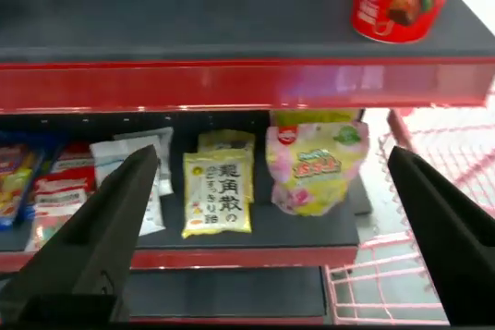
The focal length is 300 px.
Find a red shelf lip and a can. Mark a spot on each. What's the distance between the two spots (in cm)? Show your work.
Red shelf lip: pixel (367, 82), depth ≈ 24.2 cm
Can: pixel (392, 21), depth ≈ 22.2 cm
Offset across the image ≈ 4.1 cm
Depth offset = 24.2 - 22.2 = 2.0 cm
Total distance = √(offset across the image² + depth offset²) = √(4.1² + 2.0²) = 4.6 cm
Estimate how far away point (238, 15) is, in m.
0.264
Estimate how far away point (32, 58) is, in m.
0.237
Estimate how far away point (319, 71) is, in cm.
23.7
